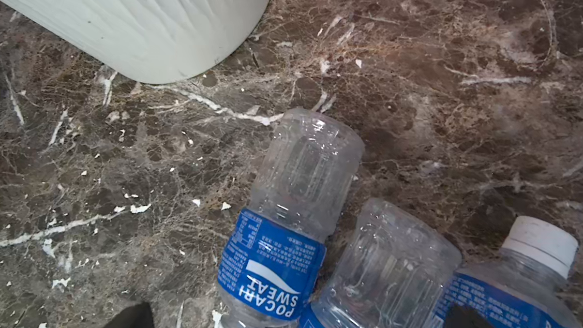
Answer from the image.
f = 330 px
the blue label seen at (271, 260) real width: 6.0 centimetres
the blue-labelled plastic bottle seen at (507, 288) depth (from camera): 16.3 centimetres
the blue label seen at (271, 260) range from camera: 19.2 centimetres
